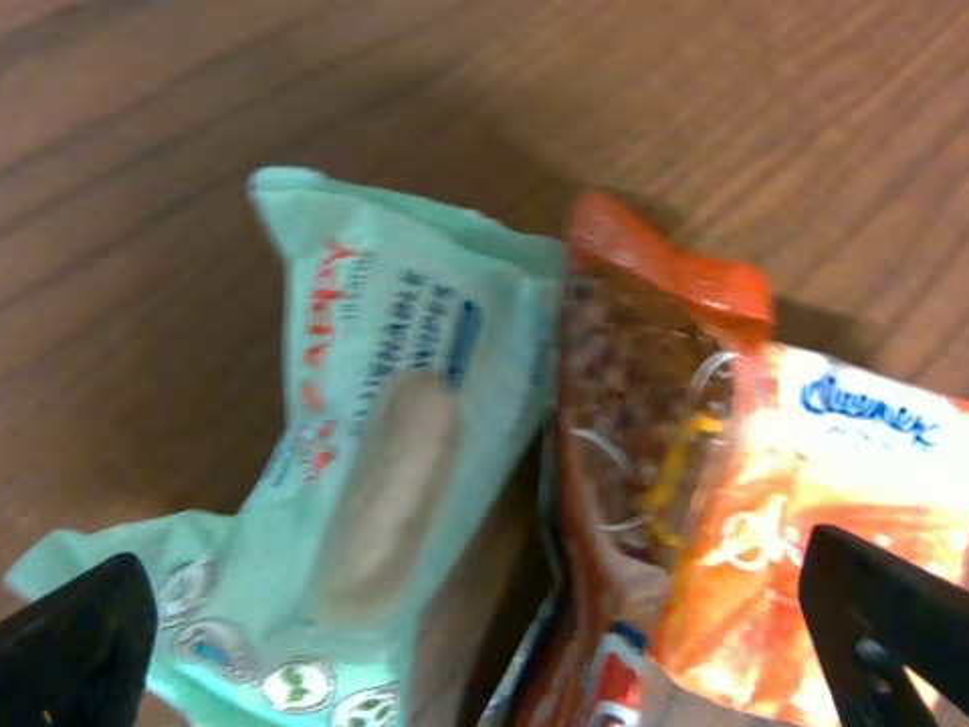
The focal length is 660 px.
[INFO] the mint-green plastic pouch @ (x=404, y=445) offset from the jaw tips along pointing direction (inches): 1.0
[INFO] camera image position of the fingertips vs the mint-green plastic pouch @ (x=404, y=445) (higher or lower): lower
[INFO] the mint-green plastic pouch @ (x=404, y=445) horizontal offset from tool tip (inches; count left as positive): 0.4
